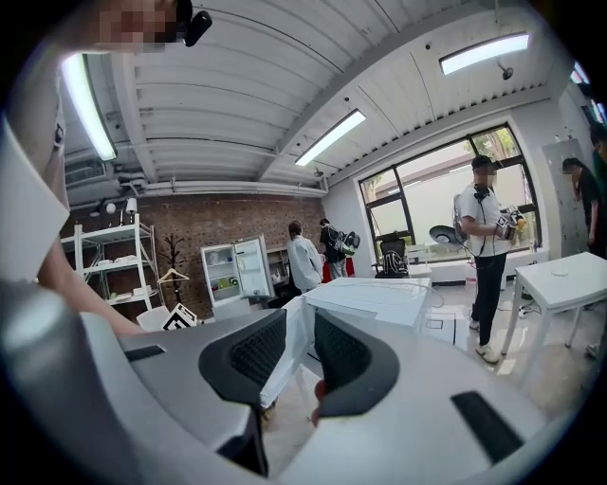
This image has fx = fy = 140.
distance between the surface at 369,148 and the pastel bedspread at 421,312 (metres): Can't see any pastel bedspread.
the surface at 404,231 range from camera (metres): 2.78
pixel of the door: 291,346
distance from the surface at 307,312 to the surface at 245,201 (metres): 2.78
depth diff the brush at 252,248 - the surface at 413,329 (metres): No brush in view.
